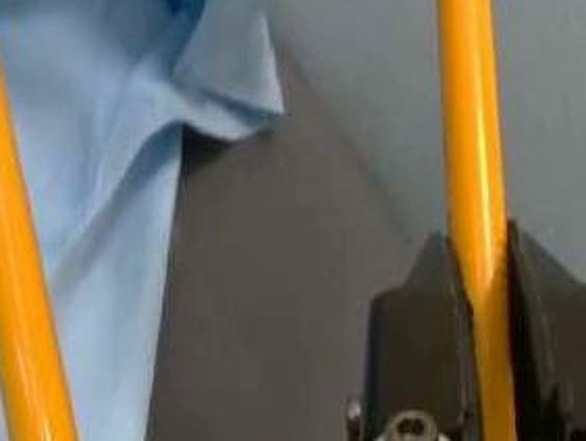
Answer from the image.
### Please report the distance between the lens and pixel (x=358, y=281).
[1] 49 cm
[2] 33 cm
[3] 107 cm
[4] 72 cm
1

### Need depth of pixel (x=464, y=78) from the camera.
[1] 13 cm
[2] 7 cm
1

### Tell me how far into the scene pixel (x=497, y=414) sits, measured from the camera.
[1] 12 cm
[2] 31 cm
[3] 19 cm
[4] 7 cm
1

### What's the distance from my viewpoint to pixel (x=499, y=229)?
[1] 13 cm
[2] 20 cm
1

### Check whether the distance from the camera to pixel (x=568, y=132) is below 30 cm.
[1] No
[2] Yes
1

